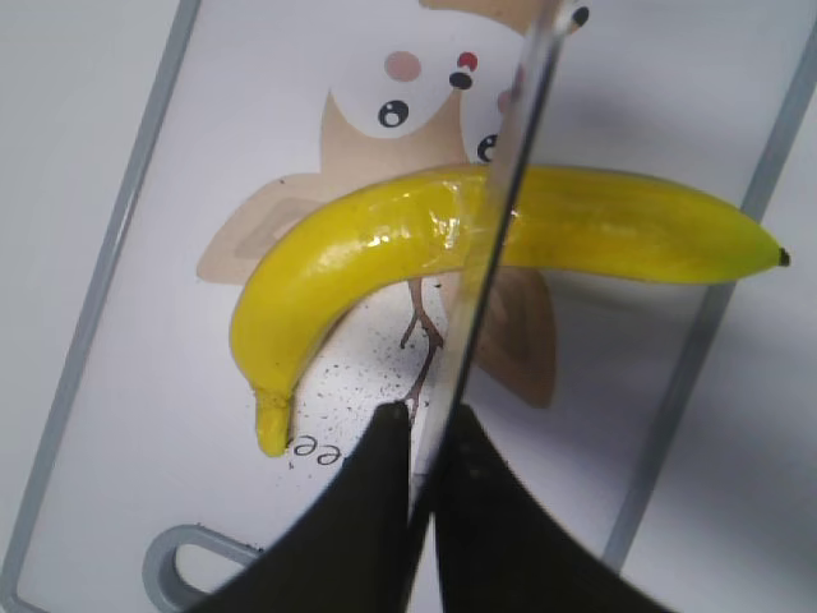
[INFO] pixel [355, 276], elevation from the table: 3.6 cm.
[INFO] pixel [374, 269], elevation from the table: 3.5 cm.
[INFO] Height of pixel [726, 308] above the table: 0.0 cm.
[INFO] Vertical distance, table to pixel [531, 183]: 3.7 cm.
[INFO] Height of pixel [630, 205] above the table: 3.8 cm.
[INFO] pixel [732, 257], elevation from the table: 3.3 cm.
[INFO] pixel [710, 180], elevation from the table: 0.0 cm.
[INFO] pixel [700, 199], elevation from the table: 3.4 cm.
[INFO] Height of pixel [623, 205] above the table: 3.8 cm.
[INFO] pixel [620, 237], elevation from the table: 3.7 cm.
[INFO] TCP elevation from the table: 11.5 cm.
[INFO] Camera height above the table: 23.2 cm.
